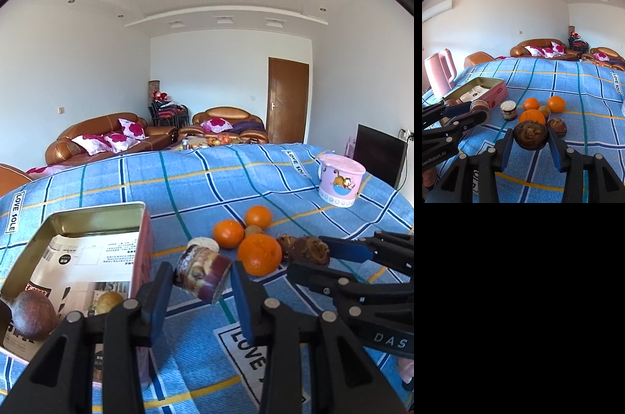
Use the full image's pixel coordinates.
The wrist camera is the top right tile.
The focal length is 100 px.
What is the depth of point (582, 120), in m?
0.18
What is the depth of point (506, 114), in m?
0.19
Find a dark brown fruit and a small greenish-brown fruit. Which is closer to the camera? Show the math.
Dark brown fruit: pixel (531, 134), depth ≈ 10.5 cm
Small greenish-brown fruit: pixel (544, 110), depth ≈ 19.1 cm
Compare the depths: 10.5 < 19.1
Closer to the camera: dark brown fruit
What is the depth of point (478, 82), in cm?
33.0
